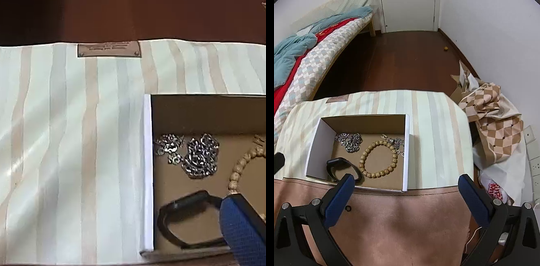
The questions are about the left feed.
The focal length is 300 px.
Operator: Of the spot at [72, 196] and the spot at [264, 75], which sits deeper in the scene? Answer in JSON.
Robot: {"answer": "spot at [264, 75]"}
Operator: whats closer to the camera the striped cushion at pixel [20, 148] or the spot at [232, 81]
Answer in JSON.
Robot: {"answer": "striped cushion at pixel [20, 148]"}
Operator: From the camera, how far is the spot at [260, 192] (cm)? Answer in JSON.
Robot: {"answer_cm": 27.1}
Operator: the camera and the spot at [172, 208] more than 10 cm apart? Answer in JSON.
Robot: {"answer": true}
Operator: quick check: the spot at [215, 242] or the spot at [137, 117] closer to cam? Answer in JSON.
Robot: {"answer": "spot at [215, 242]"}
